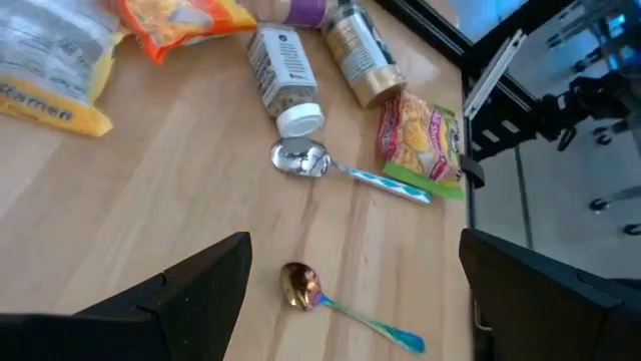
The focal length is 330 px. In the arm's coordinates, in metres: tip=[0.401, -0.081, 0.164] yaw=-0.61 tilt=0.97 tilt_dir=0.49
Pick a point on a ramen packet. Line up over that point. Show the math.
Ramen packet: pixel (41, 69)
Spot straight below the gripper: (212, 300)
Gap right in the picture ~ -0.133 m
Gap up in the picture ~ 0.118 m
Picture right, in the arm's axes = (cos(yaw), sin(yaw)) = (cos(-0.61), sin(-0.61)) = (0.820, -0.573)
Picture up, in the arm's axes = (-sin(yaw), cos(yaw)) = (0.573, 0.820)
Move = gap right * picture right + gap up * picture up = -0.133 * (0.820, -0.573) + 0.118 * (0.573, 0.820) = (-0.041, 0.173) m
Target = tip + move = (0.401, -0.081) + (-0.041, 0.173) = (0.360, 0.092) m
Length of the move = sqrt((-0.041)**2 + 0.173**2) = 0.178 m
Lined up to begin with (within 0.02 m)? 0.178 >= 0.02, so no
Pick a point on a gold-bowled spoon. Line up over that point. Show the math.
Gold-bowled spoon: pixel (341, 307)
Spot straight below the gripper: (212, 300)
Gap right in the picture ~ 0.112 m
Gap up in the picture ~ 0.002 m
Picture right, in the arm's axes = (cos(yaw), sin(yaw)) = (cos(-0.61), sin(-0.61)) = (0.820, -0.573)
Picture up, in the arm's axes = (-sin(yaw), cos(yaw)) = (0.573, 0.820)
Move = gap right * picture right + gap up * picture up = 0.112 * (0.820, -0.573) + 0.002 * (0.573, 0.820) = (0.093, -0.063) m
Target = tip + move = (0.401, -0.081) + (0.093, -0.063) = (0.494, -0.144) m
Length of the move = sqrt(0.093**2 + (-0.063)**2) = 0.112 m
Lined up to begin with (within 0.02 m)? 0.112 >= 0.02, so no
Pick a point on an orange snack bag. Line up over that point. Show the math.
Orange snack bag: pixel (185, 20)
Spot straight below the gripper: (212, 300)
Gap right in the picture ~ -0.066 m
Gap up in the picture ~ 0.210 m
Picture right, in the arm's axes = (cos(yaw), sin(yaw)) = (cos(-0.61), sin(-0.61)) = (0.820, -0.573)
Picture up, in the arm's axes = (-sin(yaw), cos(yaw)) = (0.573, 0.820)
Move = gap right * picture right + gap up * picture up = -0.066 * (0.820, -0.573) + 0.210 * (0.573, 0.820) = (0.066, 0.210) m
Target = tip + move = (0.401, -0.081) + (0.066, 0.210) = (0.467, 0.129) m
Length of the move = sqrt(0.066**2 + 0.210**2) = 0.220 m
Lined up to begin with (within 0.02 m)? 0.220 >= 0.02, so no
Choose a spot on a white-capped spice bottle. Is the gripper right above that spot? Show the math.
White-capped spice bottle: pixel (285, 74)
Spot straight below the gripper: (212, 300)
Gap right in the picture ~ 0.022 m
Gap up in the picture ~ 0.187 m
Picture right, in the arm's axes = (cos(yaw), sin(yaw)) = (cos(-0.61), sin(-0.61)) = (0.820, -0.573)
Picture up, in the arm's axes = (-sin(yaw), cos(yaw)) = (0.573, 0.820)
Move = gap right * picture right + gap up * picture up = 0.022 * (0.820, -0.573) + 0.187 * (0.573, 0.820) = (0.125, 0.141) m
Target = tip + move = (0.401, -0.081) + (0.125, 0.141) = (0.526, 0.060) m
Length of the move = sqrt(0.125**2 + 0.141**2) = 0.188 m
Lined up (within 0.02 m)? 0.188 >= 0.02, so no
